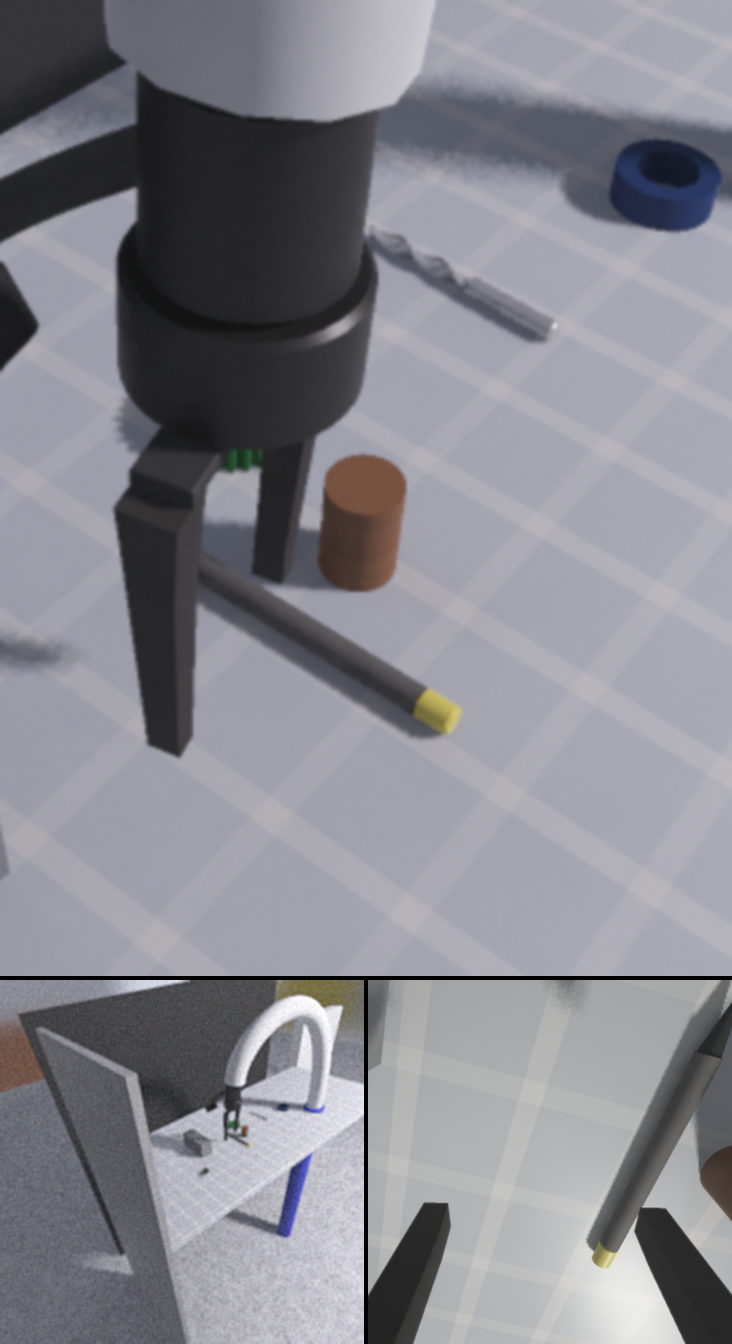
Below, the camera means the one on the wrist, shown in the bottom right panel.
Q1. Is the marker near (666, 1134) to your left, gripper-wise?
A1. no

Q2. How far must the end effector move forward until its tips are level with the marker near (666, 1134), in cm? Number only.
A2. 4

